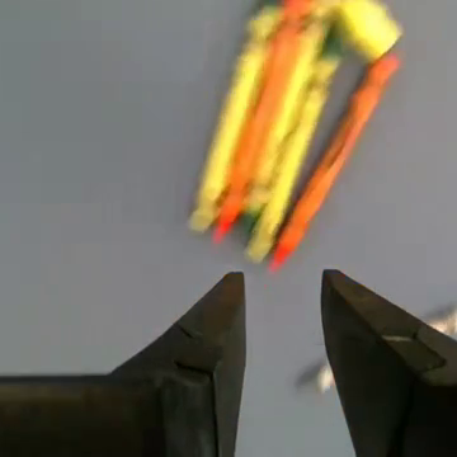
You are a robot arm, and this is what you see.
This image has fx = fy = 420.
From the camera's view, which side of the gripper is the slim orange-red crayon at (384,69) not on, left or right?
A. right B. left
B

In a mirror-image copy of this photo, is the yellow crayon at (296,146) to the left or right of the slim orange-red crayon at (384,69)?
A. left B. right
B

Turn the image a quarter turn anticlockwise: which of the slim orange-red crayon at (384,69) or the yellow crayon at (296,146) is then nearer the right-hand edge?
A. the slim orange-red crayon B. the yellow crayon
B

